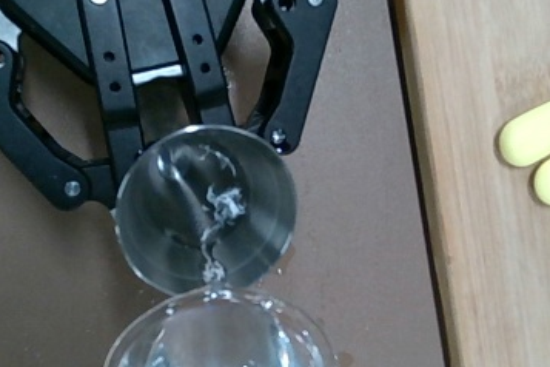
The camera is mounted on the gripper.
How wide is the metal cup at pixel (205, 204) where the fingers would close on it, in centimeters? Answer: 5 cm
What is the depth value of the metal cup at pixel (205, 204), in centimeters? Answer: 16 cm
